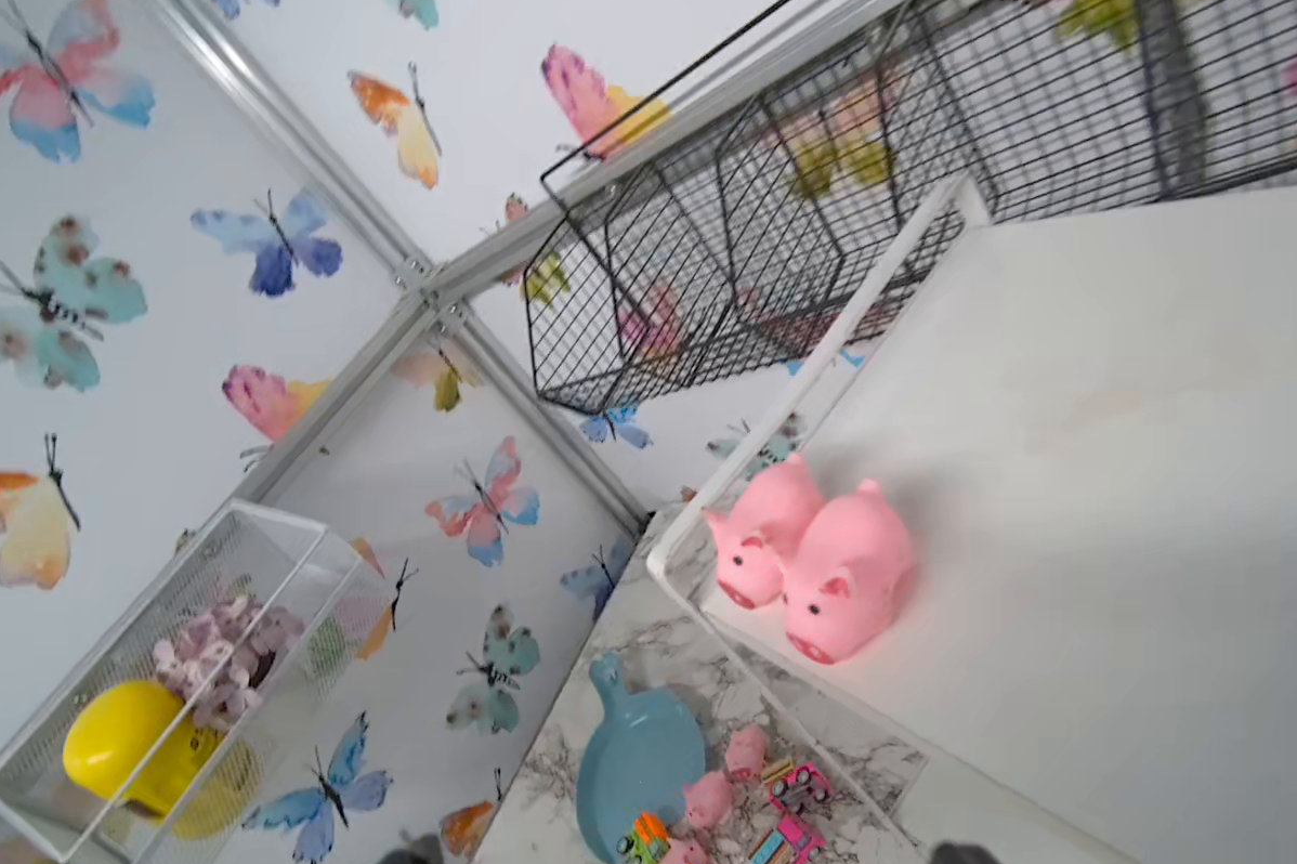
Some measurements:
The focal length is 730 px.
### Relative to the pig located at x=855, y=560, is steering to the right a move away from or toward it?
toward

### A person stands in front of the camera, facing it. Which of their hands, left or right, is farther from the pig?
right

